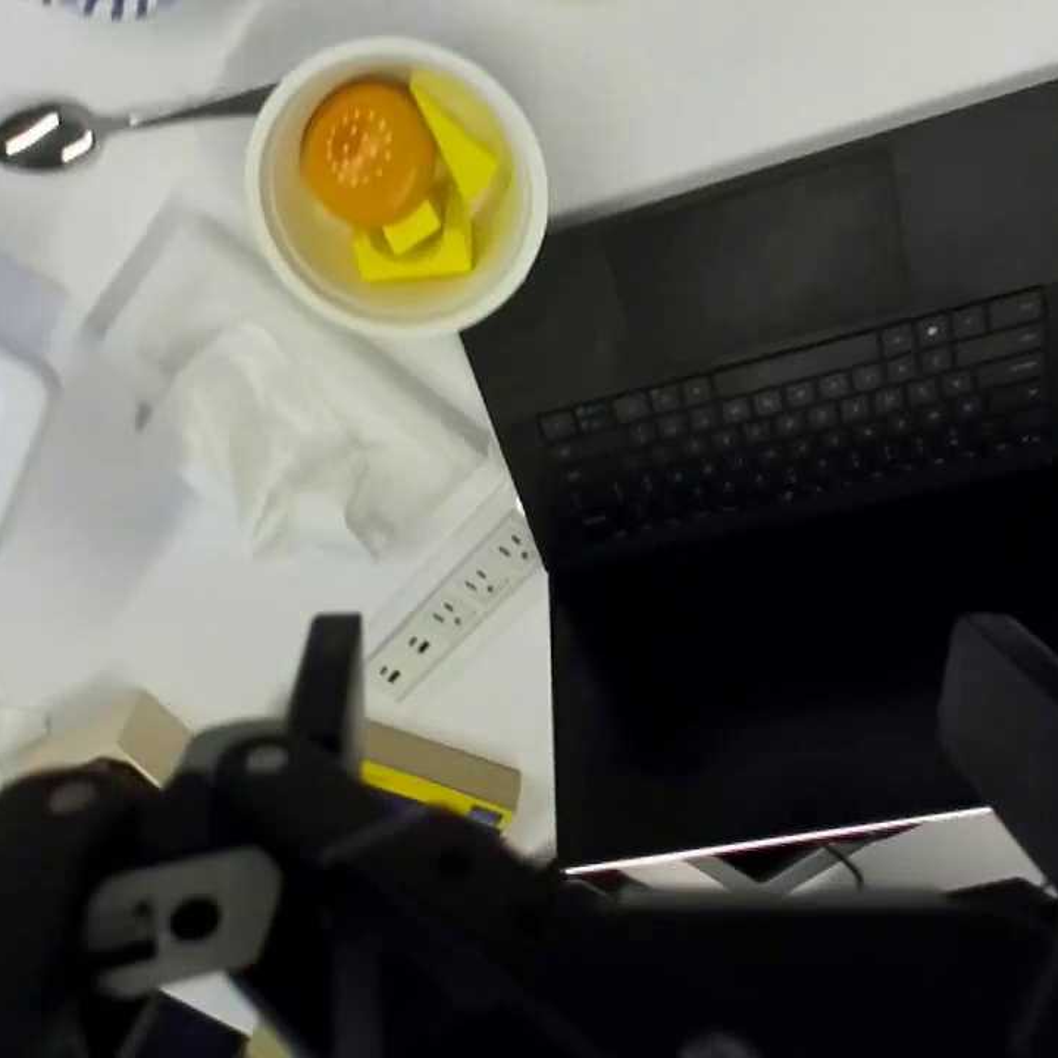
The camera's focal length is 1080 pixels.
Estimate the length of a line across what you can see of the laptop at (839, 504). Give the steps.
Real size ≈ 33.6 cm
Edges: (741, 177), (934, 817)
Size in pixels = sqrt((934 - 741)^2 + (817 - 177)^2) = 668 px
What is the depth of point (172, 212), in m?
0.615
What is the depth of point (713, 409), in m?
0.640
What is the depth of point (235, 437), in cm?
67.8
